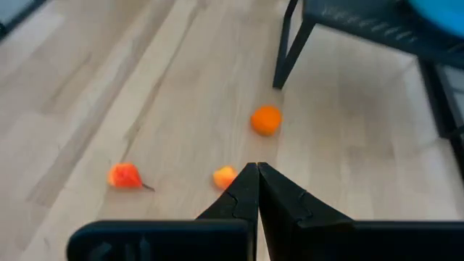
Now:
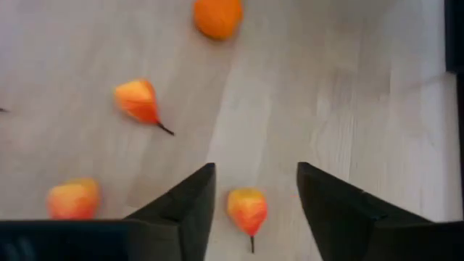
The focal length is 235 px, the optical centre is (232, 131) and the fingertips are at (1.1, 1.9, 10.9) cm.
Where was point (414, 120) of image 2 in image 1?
[420, 178]
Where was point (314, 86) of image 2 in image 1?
[336, 158]
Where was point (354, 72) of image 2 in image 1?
[363, 146]
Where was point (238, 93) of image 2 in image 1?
[285, 168]
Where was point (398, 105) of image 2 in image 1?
[403, 167]
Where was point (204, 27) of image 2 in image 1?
[258, 130]
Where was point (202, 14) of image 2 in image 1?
[257, 123]
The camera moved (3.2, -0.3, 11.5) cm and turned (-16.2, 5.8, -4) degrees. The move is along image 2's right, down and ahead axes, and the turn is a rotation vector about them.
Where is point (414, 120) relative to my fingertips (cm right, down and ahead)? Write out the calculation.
Match in image 1: (420, 178)
Lens distortion: small
Without the rotation = (420, 178) rotated by (16.2, -5.8, 4) degrees = (379, 121)
Parallax in x = 379 - 414 = -35 px
Pixels from centre = 379 - 232 = 147 px
Depth = (focal length · move right - pixels from centre · move ahead) / parallax = (235 · 3.2 - 147 · 11.5) / (-35) = (752 - 1690.5) / (-35) = -938.5 / (-35) = 26.8 cm
Right of the camera ≈ 21.0 cm
Down from the camera ≈ -1.3 cm
Offset = (right, down, depth) - fingertips = (21.0, -1.3, 26.8) - (1.1, 1.9, 10.9) = (19.9, -3.2, 15.9) cm
If I closed now, would that point be between the fingertips? no
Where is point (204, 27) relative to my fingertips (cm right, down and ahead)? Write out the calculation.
Match in image 1: (258, 130)
Lens distortion: small
Without the rotation = (258, 130) rotated by (16.2, -5.8, 4) degrees = (237, 63)
Parallax in y = 63 - 27 = 36 px
Pixels from centre = 63 - 131 = -68 px
Depth = (focal length · move down - pixels from centre · move ahead) / parallax = (235 · (-0.3) - (-68) · 11.5) / 36 = (-70.5 - (-782)) / 36 = 711.5 / 36 = 19.8 cm
Right of the camera = (x - centre x) · depth / focal length = (204 - 232) · 19.8 / 235 = -2.4 cm
Down from the camera = (y - centre y) · depth / focal length = (27 - 131) · 19.8 / 235 = -8.8 cm
Offset = (right, down, depth) - fingertips = (-2.4, -8.8, 19.8) - (1.1, 1.9, 10.9) = (-3.5, -10.7, 8.9) cm
If I closed now, would that point be between the fingertips? no
